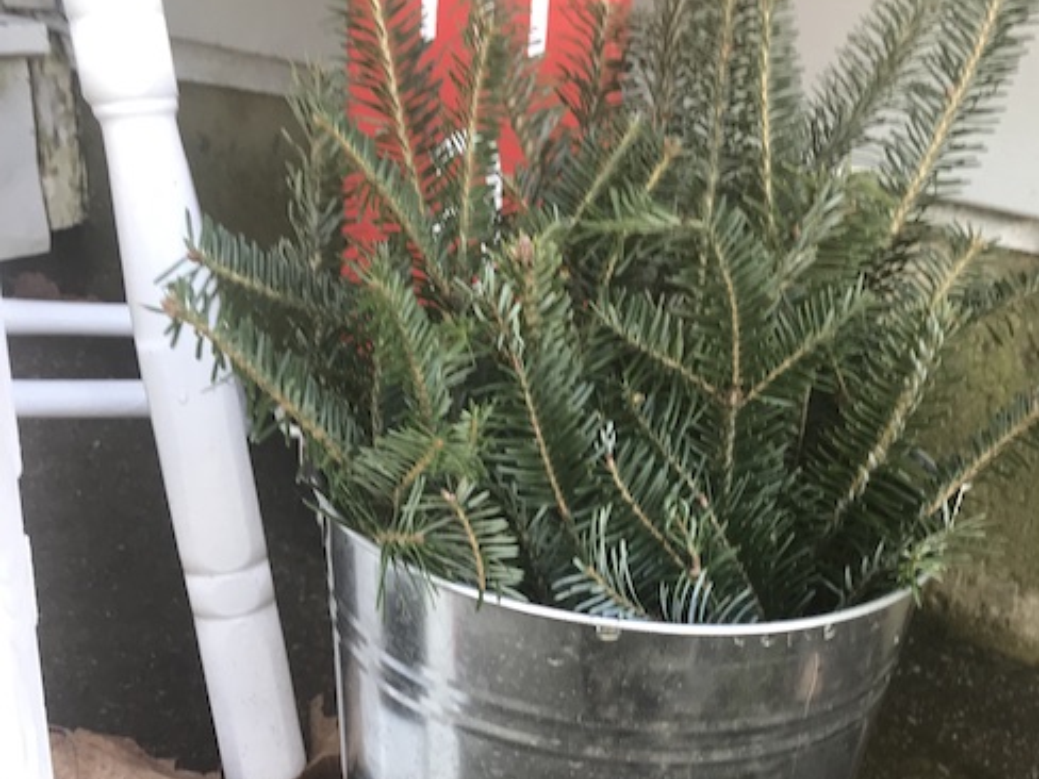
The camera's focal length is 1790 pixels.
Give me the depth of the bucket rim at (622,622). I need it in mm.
852

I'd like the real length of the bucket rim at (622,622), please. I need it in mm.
283

